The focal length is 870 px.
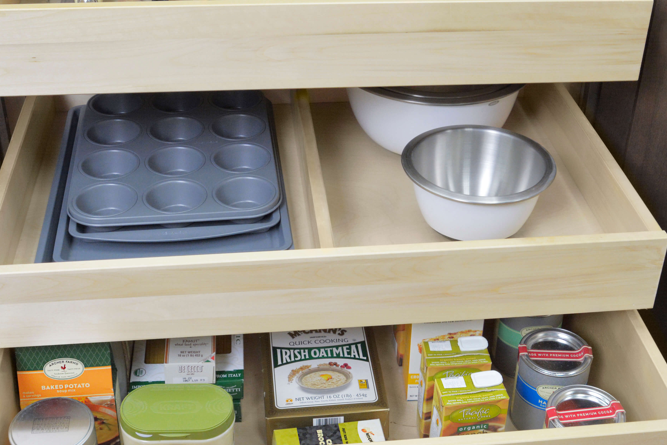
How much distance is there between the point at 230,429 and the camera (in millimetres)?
1120

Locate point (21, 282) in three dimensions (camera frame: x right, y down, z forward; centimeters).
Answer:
(-36, 7, 102)

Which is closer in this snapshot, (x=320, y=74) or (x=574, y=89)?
(x=320, y=74)

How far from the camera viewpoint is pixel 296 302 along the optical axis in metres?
1.08

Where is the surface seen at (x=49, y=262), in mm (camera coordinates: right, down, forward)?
(-350, 48, 1083)

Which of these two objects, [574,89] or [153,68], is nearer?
[153,68]

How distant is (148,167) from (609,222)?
2.11 ft

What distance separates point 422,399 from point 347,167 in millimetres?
378

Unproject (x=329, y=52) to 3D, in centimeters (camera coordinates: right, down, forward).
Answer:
(0, -21, 105)

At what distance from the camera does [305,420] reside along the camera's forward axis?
122 cm

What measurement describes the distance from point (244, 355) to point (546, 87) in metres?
0.66

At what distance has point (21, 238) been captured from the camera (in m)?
1.19

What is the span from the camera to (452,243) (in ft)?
3.51

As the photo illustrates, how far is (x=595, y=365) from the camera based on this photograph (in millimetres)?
1259

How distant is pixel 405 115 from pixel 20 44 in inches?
21.3

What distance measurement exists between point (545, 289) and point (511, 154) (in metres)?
0.22

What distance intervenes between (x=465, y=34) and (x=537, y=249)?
28 centimetres

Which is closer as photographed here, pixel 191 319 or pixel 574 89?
pixel 191 319

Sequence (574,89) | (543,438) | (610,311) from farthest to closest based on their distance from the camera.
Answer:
1. (574,89)
2. (610,311)
3. (543,438)

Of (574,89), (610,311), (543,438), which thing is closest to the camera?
(543,438)

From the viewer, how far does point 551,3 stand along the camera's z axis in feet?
3.45

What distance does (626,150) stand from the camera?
1.32 metres

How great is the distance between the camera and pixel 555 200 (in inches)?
50.2
